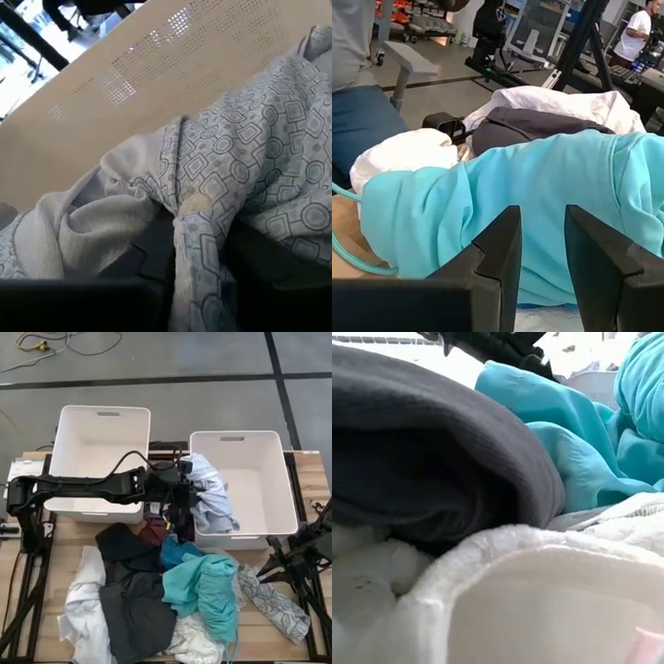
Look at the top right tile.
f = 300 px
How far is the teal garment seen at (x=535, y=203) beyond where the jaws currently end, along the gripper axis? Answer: 83 mm
